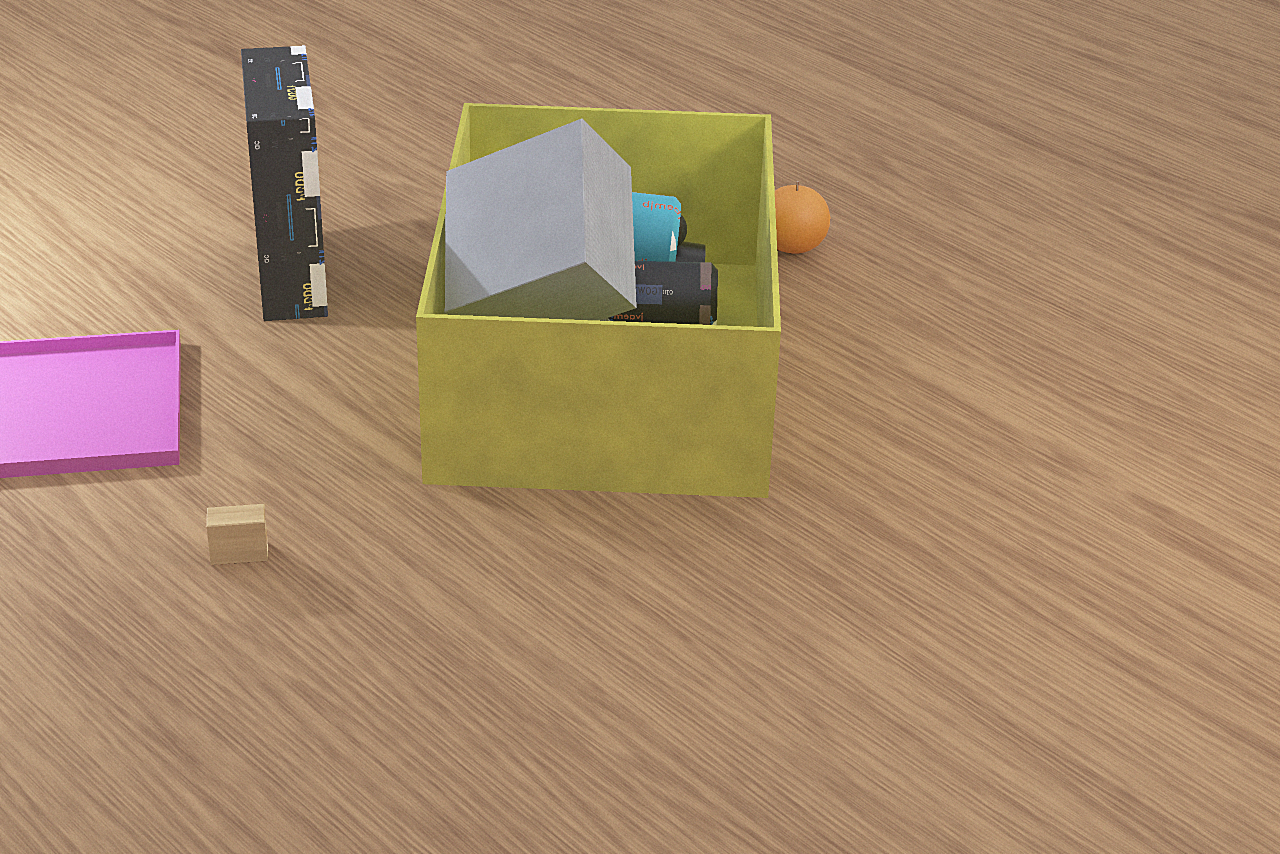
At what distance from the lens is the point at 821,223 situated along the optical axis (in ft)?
7.072

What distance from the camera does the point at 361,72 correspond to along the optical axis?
2.516 meters

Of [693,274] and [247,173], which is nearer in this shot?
[693,274]

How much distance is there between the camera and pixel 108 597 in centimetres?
170.1

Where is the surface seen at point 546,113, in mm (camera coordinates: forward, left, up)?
(2071, 91, 306)

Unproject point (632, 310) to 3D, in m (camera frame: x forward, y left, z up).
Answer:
(1.865, 0.007, 0.102)

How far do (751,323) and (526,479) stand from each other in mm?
345

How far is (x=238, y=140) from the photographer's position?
7.754 ft

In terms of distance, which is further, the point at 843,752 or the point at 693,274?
the point at 693,274

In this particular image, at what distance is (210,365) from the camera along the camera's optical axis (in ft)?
6.513

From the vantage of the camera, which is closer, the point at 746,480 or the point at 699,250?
the point at 746,480

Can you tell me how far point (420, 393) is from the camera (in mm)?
1786

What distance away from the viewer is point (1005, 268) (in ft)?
7.136

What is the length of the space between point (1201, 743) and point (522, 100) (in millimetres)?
1205

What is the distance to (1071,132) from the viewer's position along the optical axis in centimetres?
243.7

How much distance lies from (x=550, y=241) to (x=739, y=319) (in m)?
0.340

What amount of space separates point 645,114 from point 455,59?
0.553 meters

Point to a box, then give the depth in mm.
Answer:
[285,182], 1972 mm
